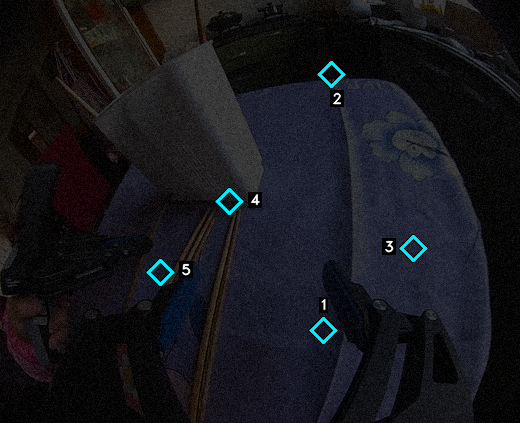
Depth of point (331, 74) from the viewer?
roughly 44.9 inches
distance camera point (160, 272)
roughly 8.1 inches
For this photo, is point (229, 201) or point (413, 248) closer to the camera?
point (413, 248)
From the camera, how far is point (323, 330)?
roughly 5.1 inches
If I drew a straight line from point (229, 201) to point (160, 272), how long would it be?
roughly 4.6 inches
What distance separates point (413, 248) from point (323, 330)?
roughly 4.1 inches
